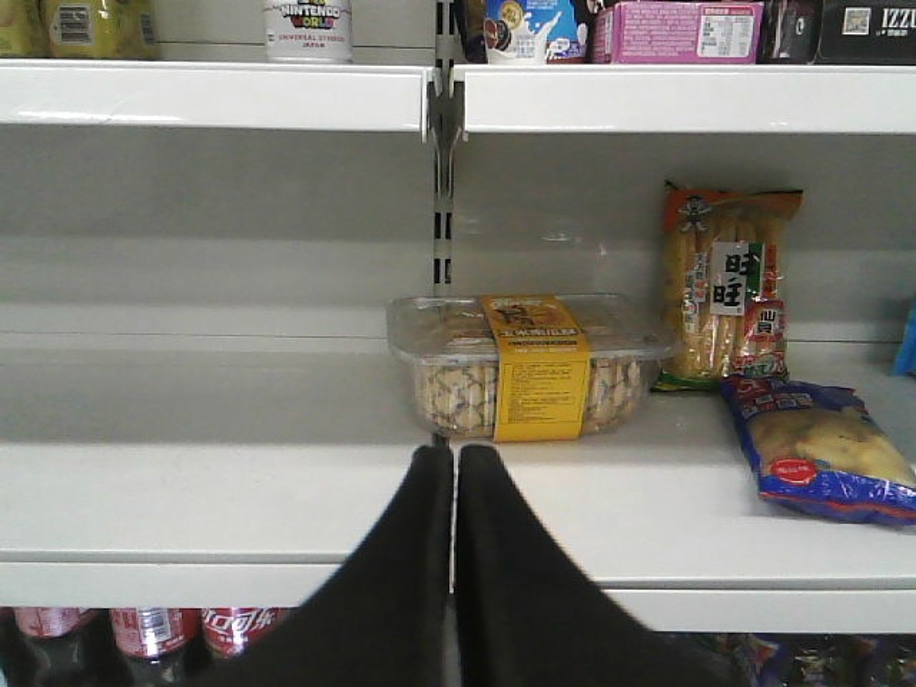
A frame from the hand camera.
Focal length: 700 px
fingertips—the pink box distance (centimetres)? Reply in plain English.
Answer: It's 37.1 centimeters.
